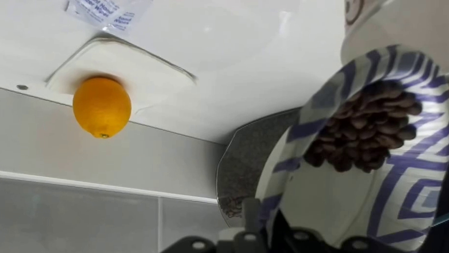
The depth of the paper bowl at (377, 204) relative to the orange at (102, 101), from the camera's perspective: closer.
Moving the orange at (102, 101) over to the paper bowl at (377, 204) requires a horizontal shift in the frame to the right.
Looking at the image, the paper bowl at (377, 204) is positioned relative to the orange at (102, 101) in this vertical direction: down.
